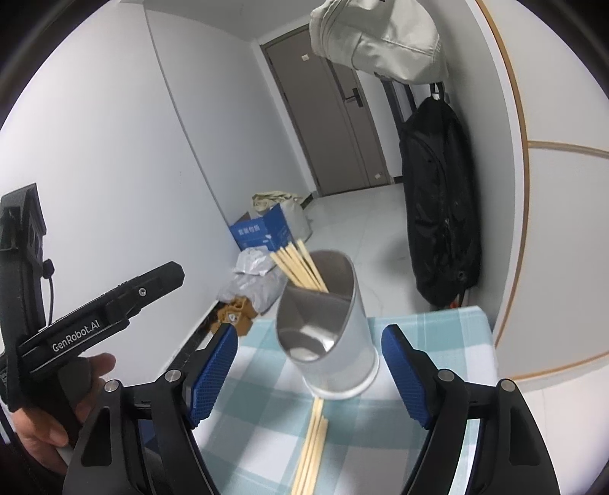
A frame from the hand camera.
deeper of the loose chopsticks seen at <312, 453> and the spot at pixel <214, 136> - the spot at pixel <214, 136>
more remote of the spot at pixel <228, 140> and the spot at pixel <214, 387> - the spot at pixel <228, 140>
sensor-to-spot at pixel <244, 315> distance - 4ft
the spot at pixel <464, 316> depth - 1ft
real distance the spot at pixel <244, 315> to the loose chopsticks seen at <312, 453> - 3ft
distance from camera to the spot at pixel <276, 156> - 7ft
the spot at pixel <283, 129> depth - 7ft
